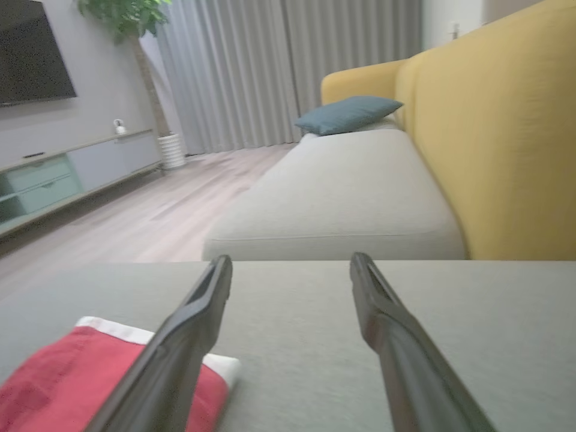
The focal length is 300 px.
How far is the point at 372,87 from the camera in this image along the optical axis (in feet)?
8.34

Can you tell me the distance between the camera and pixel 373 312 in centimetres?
8.0

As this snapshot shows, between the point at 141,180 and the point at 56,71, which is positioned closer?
the point at 56,71

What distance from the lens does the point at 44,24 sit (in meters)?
2.33

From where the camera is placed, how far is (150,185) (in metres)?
2.86

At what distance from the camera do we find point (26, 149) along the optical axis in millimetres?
2218

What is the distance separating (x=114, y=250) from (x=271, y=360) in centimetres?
157.7

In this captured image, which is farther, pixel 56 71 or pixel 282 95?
pixel 282 95

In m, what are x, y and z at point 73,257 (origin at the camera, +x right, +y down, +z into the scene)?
(-1.153, 0.223, 1.553)

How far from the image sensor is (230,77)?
3693 mm

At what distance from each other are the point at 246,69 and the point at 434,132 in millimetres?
3215

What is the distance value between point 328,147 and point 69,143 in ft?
8.05

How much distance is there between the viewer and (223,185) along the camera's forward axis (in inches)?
95.04

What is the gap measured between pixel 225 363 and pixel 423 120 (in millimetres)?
1161

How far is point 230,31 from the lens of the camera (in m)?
3.49

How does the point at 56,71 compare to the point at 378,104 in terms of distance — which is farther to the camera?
the point at 56,71

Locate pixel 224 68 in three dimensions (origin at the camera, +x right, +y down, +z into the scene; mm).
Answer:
(-766, -1762, 3672)

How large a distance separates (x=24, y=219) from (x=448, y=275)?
2.45 meters

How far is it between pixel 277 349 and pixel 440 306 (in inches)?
6.72

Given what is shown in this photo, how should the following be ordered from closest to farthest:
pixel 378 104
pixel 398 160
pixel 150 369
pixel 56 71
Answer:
1. pixel 150 369
2. pixel 398 160
3. pixel 378 104
4. pixel 56 71

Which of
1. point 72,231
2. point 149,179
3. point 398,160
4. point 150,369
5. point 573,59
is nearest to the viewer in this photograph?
point 150,369

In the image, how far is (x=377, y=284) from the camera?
0.09 meters

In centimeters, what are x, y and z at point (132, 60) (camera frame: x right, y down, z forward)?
(-167.5, -168.1, 327.8)
